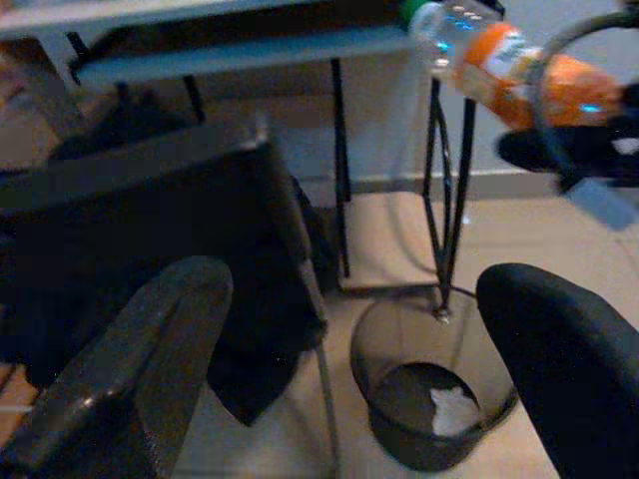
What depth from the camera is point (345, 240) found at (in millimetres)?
878

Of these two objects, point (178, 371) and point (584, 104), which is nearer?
point (178, 371)

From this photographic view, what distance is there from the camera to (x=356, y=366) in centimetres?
71.0

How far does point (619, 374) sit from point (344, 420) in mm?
791

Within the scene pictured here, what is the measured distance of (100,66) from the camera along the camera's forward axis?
20.63 inches

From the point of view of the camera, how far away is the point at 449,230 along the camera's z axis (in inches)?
31.60

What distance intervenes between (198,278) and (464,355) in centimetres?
78.6

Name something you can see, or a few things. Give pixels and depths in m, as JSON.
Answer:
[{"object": "white crumpled scrap", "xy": [453, 408], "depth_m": 0.750}]

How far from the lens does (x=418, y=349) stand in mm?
812

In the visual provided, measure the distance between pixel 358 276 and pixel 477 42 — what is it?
2.208ft

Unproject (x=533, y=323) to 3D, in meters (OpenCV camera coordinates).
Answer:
(0.041, 0.016, 0.079)

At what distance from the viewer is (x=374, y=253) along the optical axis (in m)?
0.936

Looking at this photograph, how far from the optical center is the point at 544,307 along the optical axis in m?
0.076

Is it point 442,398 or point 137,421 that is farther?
point 442,398

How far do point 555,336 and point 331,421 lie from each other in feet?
2.362

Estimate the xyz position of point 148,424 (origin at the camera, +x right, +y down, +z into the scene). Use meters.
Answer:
(-0.027, 0.029, 0.062)

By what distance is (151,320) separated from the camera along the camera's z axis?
0.067 meters

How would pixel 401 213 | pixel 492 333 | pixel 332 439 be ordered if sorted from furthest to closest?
pixel 401 213 → pixel 332 439 → pixel 492 333
